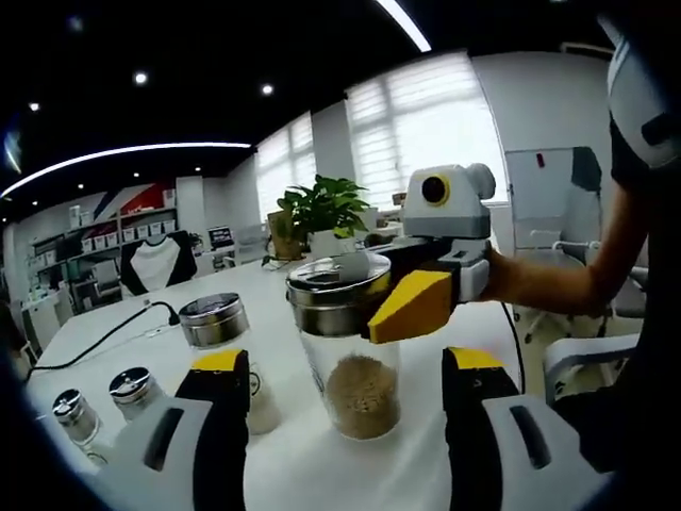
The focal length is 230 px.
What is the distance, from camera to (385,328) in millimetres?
80

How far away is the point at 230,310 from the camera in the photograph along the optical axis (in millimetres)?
139

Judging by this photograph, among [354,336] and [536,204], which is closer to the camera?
[354,336]

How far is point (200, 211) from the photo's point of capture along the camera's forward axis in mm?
4316

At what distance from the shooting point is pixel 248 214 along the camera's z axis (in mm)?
4497

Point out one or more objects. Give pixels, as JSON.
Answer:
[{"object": "white table", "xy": [350, 468]}, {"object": "clear glass seasoning bottle", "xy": [348, 347]}]

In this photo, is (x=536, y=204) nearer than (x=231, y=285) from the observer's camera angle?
No

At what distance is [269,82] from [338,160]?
1.582m

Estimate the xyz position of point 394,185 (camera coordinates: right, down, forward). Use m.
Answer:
(0.536, -0.782, 2.445)

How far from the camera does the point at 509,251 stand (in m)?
1.732

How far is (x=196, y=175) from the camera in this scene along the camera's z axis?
423.4 cm

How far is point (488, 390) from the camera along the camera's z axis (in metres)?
0.060

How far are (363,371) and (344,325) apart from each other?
0.099 ft

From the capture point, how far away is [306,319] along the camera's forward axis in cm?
9.7

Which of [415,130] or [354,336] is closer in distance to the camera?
[354,336]

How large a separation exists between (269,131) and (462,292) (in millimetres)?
4432

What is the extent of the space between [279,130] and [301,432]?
4249mm

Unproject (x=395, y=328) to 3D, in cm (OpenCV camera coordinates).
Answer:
(1.9, 2.9, 8.3)
